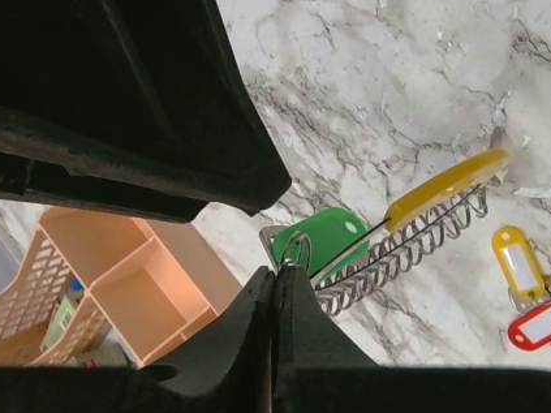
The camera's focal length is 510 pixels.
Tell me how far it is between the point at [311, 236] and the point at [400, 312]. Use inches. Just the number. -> 8.9
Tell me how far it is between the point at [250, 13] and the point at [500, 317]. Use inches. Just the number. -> 11.2
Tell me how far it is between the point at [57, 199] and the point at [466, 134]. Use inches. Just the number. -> 10.3
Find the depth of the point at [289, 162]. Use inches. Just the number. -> 15.9
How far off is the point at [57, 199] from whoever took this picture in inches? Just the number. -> 5.0
